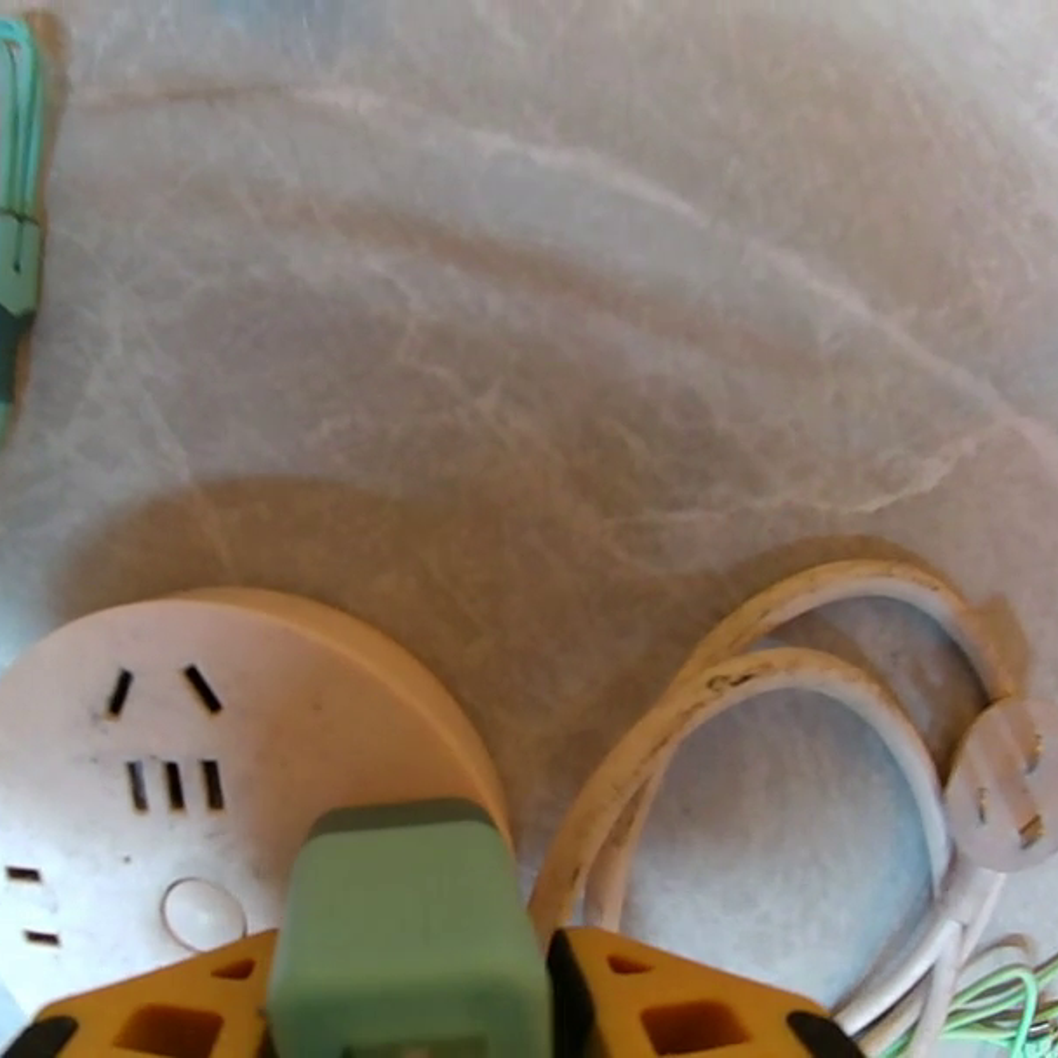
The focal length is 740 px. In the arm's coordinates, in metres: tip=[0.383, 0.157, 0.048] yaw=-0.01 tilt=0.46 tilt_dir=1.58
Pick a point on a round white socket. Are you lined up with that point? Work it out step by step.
Round white socket: at (214, 731)
Going straight down, the gripper lands at: (443, 831)
Gap right in the picture: about -0.033 m
Gap up in the picture: about 0.026 m
Picture right, in the arm's axes = (cos(yaw), sin(yaw)) = (cos(-0.01), sin(-0.01)) = (1.000, -0.010)
Picture up, in the arm's axes = (-sin(yaw), cos(yaw)) = (0.010, 1.000)
Move = gap right * picture right + gap up * picture up = -0.033 * (1.000, -0.010) + 0.026 * (0.010, 1.000) = (-0.033, 0.026) m
Target = tip + move = (0.383, 0.157) + (-0.033, 0.026) = (0.350, 0.183) m
Distance to move = sqrt((-0.033)^2 + 0.026^2) = 0.042 m
Lined up (within 0.02 m)? 0.042 >= 0.02, so no
